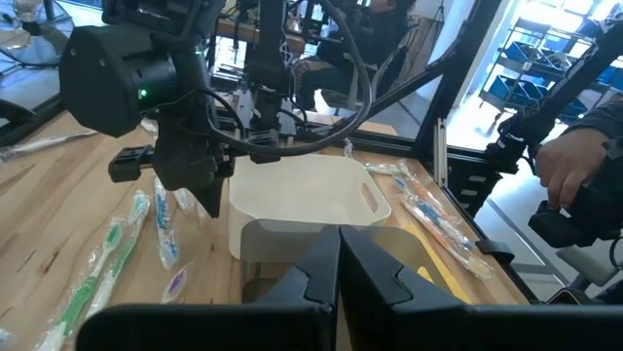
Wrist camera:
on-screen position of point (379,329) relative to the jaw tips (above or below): Below
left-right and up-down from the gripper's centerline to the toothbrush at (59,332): Left by 22.9 cm and down by 16.1 cm
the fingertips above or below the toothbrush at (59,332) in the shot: Above
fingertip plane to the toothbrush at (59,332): 11.0 cm
